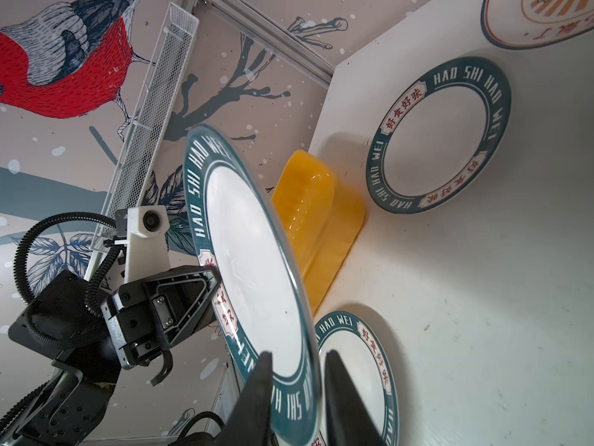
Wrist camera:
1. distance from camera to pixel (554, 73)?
About 21.3 cm.
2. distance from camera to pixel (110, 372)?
About 28.7 cm.
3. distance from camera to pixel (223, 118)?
About 60.7 cm.
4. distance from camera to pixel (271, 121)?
About 65.2 cm.
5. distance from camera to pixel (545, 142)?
About 20.5 cm.
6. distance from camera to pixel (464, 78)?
About 27.8 cm.
